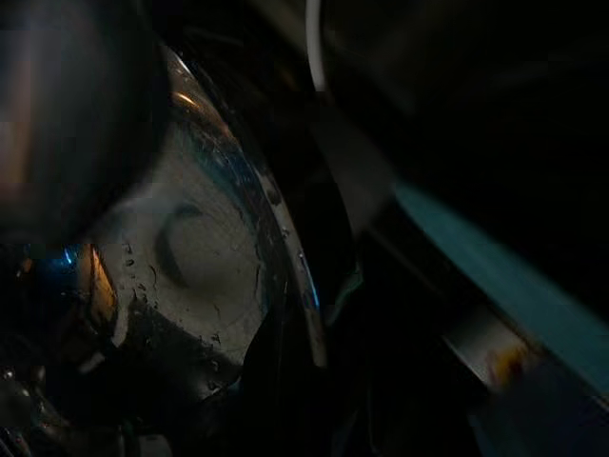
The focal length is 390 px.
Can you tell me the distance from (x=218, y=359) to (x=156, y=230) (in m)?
0.054

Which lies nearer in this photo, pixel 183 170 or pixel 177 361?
pixel 183 170

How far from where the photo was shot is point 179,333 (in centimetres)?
15.0

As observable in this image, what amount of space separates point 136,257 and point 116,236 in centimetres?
1.3

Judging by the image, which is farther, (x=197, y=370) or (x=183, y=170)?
(x=197, y=370)

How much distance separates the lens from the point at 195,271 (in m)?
0.136

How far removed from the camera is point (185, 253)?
134mm

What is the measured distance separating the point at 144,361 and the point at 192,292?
0.051 metres

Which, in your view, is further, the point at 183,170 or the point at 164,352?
the point at 164,352

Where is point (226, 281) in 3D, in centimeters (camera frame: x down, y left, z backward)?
(1.9, 2.7, -12.9)

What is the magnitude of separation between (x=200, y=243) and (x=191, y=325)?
0.039m

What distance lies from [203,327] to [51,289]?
0.096m

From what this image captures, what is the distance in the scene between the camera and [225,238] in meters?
0.118

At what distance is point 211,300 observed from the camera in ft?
0.451

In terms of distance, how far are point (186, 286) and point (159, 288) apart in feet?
0.051

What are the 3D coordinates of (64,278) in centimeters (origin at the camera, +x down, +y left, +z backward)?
(2.6, 11.7, -18.2)

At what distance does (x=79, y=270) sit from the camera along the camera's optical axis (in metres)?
0.177

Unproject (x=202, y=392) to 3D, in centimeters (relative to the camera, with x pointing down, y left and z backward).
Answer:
(6.8, 4.3, -15.5)

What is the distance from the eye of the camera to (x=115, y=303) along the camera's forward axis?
6.66 inches

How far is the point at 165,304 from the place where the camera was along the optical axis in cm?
15.1

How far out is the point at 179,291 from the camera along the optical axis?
0.146 meters
